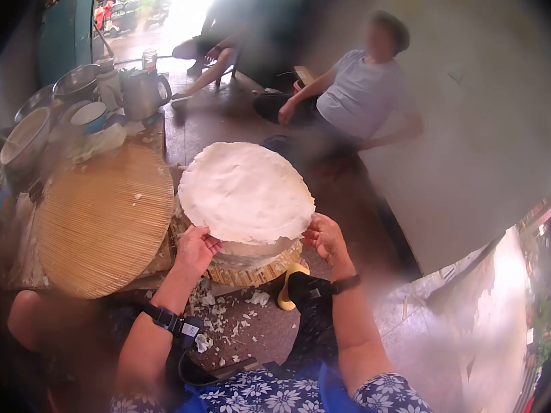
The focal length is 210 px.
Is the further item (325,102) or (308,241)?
(325,102)

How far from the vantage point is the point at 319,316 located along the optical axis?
43.0 centimetres

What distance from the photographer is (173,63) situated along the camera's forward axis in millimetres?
1623

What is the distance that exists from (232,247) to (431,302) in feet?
4.67

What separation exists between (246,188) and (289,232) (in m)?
0.16

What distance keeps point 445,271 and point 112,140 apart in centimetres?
231.6

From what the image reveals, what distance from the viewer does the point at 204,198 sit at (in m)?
0.49

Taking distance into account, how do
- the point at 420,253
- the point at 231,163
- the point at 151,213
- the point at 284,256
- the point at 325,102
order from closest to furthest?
the point at 151,213 < the point at 231,163 < the point at 284,256 < the point at 325,102 < the point at 420,253

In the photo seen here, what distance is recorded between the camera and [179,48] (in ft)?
3.93

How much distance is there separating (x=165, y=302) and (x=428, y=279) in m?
1.57

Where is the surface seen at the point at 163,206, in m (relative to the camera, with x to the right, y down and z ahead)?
(-0.249, 0.000, 0.422)

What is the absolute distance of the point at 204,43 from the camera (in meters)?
1.32

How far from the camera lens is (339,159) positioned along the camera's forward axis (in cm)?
123.2

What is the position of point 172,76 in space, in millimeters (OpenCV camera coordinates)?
(-972, -1206, 1514)

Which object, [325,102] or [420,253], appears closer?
[325,102]

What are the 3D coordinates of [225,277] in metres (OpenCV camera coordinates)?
(-0.144, 0.205, 0.575)

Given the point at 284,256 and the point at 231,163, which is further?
the point at 284,256

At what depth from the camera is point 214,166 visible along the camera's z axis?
1.808 feet

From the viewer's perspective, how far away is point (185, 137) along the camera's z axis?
1.17m

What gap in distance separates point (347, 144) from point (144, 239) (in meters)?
1.10

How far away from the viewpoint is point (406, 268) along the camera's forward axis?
41.87 inches

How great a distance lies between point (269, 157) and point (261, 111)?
553mm

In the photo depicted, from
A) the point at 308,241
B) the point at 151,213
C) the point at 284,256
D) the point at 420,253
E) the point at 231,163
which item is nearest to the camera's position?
the point at 151,213
